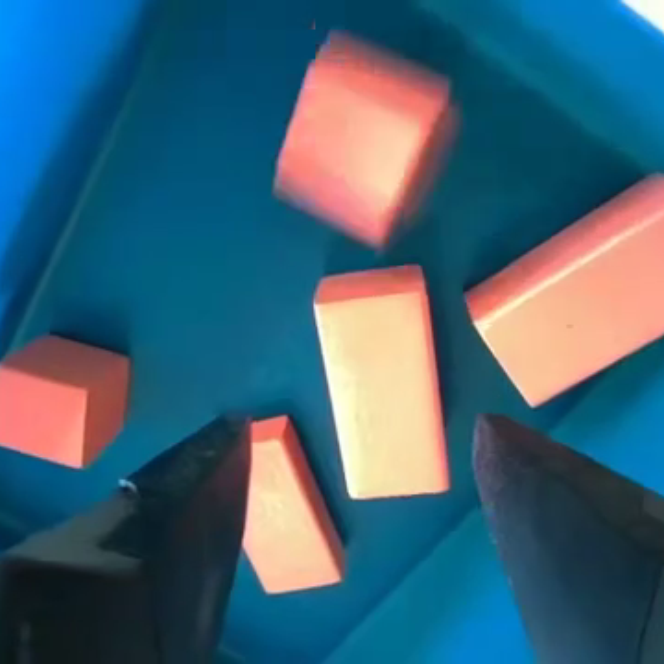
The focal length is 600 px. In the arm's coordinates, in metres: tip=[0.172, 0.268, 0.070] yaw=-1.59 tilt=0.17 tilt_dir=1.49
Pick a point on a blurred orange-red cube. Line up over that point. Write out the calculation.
Blurred orange-red cube: at (362, 133)
Going straight down, the gripper lands at: (391, 347)
Gap right in the picture ~ -0.008 m
Gap up in the picture ~ 0.053 m
Picture right, in the arm's axes = (cos(yaw), sin(yaw)) = (cos(-1.59), sin(-1.59)) = (-0.019, -1.000)
Picture up, in the arm's axes = (-sin(yaw), cos(yaw)) = (1.000, -0.019)
Move = gap right * picture right + gap up * picture up = -0.008 * (-0.019, -1.000) + 0.053 * (1.000, -0.019) = (0.053, 0.007) m
Goal = tip + move = (0.172, 0.268) + (0.053, 0.007) = (0.225, 0.275) m
Length of the move = sqrt(0.053**2 + 0.007**2) = 0.053 m
Lined up to begin with (within 0.02 m)? 0.053 >= 0.02, so no
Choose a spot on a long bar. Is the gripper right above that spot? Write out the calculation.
Long bar: at (609, 284)
Going straight down, the gripper lands at: (391, 347)
Gap right in the picture ~ 0.052 m
Gap up in the picture ~ 0.018 m
Picture right, in the arm's axes = (cos(yaw), sin(yaw)) = (cos(-1.59), sin(-1.59)) = (-0.019, -1.000)
Picture up, in the arm's axes = (-sin(yaw), cos(yaw)) = (1.000, -0.019)
Move = gap right * picture right + gap up * picture up = 0.052 * (-0.019, -1.000) + 0.018 * (1.000, -0.019) = (0.017, -0.052) m
Goal = tip + move = (0.172, 0.268) + (0.017, -0.052) = (0.189, 0.216) m
Length of the move = sqrt(0.017**2 + (-0.052)**2) = 0.055 m
Lined up (within 0.02 m)? 0.055 >= 0.02, so no
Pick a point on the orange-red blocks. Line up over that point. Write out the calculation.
Orange-red blocks: at (375, 380)
Going straight down, the gripper lands at: (391, 347)
Gap right in the picture ~ -0.004 m
Gap up in the picture ~ -0.009 m
Picture right, in the arm's axes = (cos(yaw), sin(yaw)) = (cos(-1.59), sin(-1.59)) = (-0.019, -1.000)
Picture up, in the arm's axes = (-sin(yaw), cos(yaw)) = (1.000, -0.019)
Move = gap right * picture right + gap up * picture up = -0.004 * (-0.019, -1.000) + (-0.009) * (1.000, -0.019) = (-0.009, 0.004) m
Goal = tip + move = (0.172, 0.268) + (-0.009, 0.004) = (0.163, 0.272) m
Length of the move = sqrt((-0.009)**2 + 0.004**2) = 0.010 m
Lined up to begin with (within 0.02 m)? 0.010 < 0.02, so yes
